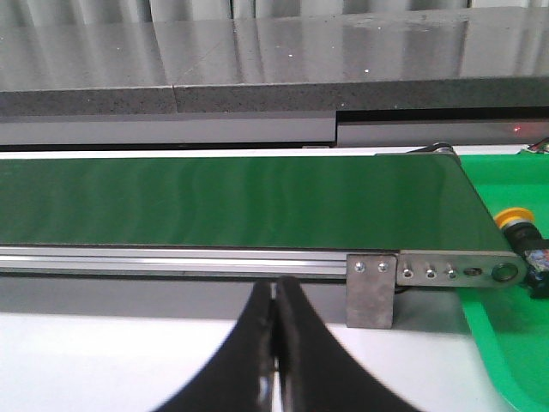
- Can you measure pixel (21, 299) to pixel (261, 299), in m? Digits only.
= 0.351
- Can you measure pixel (509, 325) to pixel (29, 18), in m? Digits only.
= 1.417
- Can you measure pixel (40, 226) to pixel (100, 394), in m? Digits only.
= 0.139
- Pixel (21, 299) and pixel (100, 394): which of them is farther from the lens?
= pixel (21, 299)
